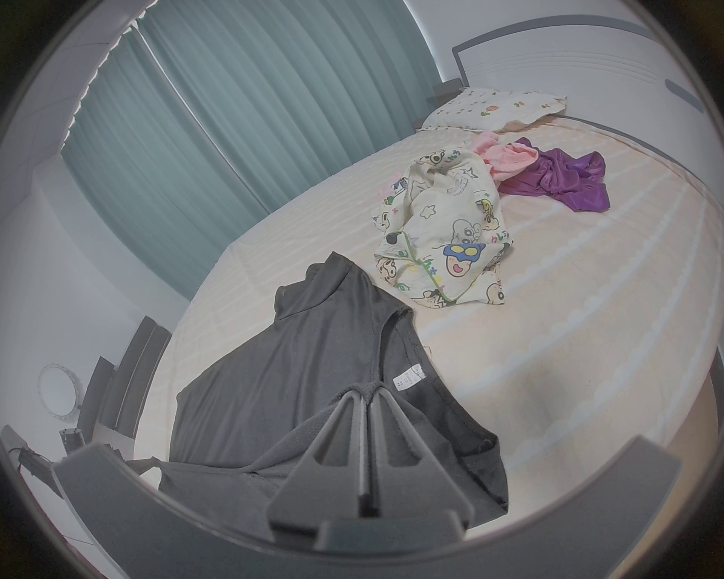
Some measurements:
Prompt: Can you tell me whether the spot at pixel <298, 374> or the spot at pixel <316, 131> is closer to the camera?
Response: The spot at pixel <298, 374>.

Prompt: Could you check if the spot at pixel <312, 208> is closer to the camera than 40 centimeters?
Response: No.

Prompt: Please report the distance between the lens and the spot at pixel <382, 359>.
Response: About 21.6 centimeters.

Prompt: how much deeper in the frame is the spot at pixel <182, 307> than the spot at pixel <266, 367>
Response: About 157.4 centimeters.

